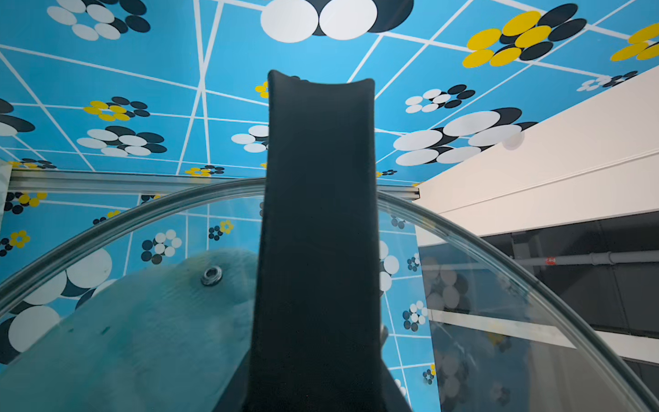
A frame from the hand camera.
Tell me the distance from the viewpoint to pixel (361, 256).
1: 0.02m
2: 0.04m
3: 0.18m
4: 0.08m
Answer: 4
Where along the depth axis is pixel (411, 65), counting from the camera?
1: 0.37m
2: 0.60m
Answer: 1
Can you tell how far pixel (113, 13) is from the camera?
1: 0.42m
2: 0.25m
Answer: 2
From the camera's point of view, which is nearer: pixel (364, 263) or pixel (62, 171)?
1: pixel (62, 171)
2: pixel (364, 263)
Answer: 2
